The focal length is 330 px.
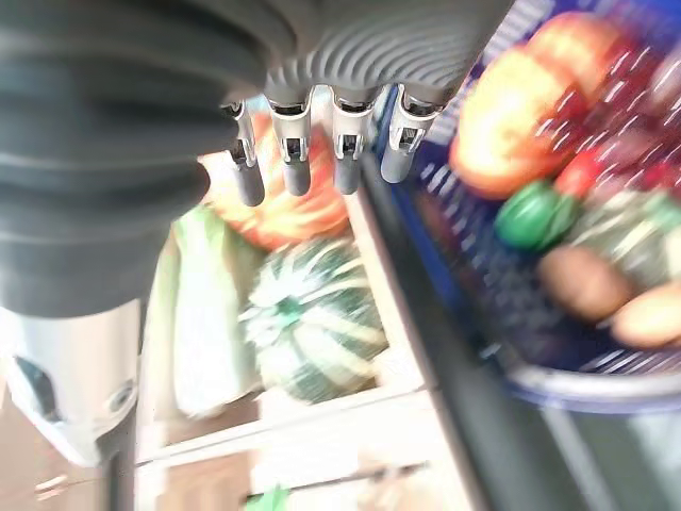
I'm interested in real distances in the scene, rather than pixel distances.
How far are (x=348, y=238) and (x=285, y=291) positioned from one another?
0.345 ft

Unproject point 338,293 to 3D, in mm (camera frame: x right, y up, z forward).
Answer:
(16, -24, 384)

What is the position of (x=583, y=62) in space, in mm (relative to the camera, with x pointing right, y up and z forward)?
(278, 225, 363)

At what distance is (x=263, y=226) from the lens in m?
0.496

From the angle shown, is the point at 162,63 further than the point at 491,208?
No

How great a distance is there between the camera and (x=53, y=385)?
5.6cm

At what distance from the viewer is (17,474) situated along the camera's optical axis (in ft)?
1.185

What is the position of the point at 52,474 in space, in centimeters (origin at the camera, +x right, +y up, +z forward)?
(-31.0, -23.1, 38.4)

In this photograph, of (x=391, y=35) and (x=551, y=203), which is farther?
(x=551, y=203)

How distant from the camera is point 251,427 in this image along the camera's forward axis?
1.278 ft

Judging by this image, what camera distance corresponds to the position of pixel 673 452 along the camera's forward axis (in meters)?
0.484

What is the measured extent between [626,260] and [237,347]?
1.527 feet

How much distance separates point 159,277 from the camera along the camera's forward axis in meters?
0.540

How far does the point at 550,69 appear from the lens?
1.211ft

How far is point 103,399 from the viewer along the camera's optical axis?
0.063 meters

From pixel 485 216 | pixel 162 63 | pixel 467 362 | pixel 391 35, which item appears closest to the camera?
pixel 162 63

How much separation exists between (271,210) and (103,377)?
42.7 cm

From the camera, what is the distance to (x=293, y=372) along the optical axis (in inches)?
15.10

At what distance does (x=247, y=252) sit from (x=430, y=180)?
0.306m

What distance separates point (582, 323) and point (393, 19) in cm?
43.3

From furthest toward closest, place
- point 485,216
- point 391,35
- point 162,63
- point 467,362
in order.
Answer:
point 485,216 > point 467,362 > point 391,35 > point 162,63

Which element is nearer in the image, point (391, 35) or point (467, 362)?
point (391, 35)

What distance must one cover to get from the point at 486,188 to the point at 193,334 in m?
0.449
